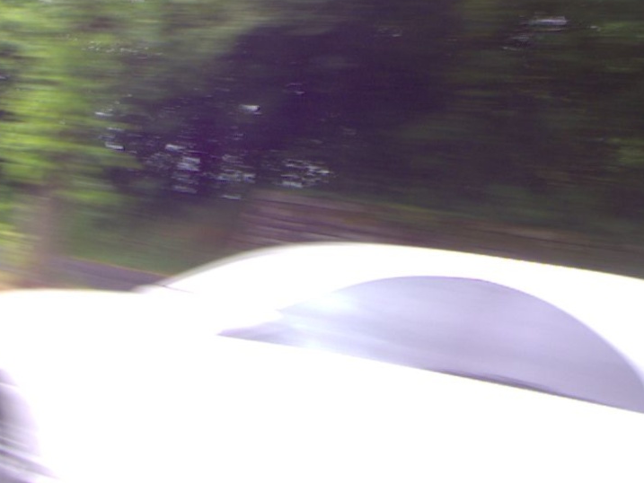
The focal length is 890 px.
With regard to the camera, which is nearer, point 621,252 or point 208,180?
point 621,252

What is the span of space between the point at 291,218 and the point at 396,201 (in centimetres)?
191

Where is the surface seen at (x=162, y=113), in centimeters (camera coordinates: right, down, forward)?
(-317, -244, 1719)

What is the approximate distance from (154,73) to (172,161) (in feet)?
10.7

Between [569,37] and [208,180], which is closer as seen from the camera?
[569,37]

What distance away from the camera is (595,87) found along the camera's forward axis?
13.1 metres

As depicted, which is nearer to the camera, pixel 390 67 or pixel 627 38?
pixel 627 38

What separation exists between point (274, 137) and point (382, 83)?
2.21m

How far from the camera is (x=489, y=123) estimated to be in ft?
48.3

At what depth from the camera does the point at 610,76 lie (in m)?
13.8

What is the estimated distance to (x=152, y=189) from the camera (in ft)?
48.9

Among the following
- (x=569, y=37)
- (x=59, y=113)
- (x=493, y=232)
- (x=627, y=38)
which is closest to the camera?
(x=59, y=113)

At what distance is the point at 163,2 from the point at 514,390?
38.6 feet

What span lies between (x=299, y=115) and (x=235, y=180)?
4796mm

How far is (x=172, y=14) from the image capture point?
15.1m

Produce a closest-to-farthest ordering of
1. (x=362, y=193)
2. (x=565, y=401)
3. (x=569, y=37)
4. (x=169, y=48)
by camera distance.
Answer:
(x=565, y=401), (x=569, y=37), (x=362, y=193), (x=169, y=48)

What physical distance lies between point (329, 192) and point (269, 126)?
219 cm

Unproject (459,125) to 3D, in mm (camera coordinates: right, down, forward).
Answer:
(2018, -1706, 13865)

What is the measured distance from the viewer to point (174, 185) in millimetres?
16207

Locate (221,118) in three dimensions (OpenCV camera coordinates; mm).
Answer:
(-2024, -2370, 17528)

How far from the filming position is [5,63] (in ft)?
53.7

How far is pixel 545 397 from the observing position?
4.64m

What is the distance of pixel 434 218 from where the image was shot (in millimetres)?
12628
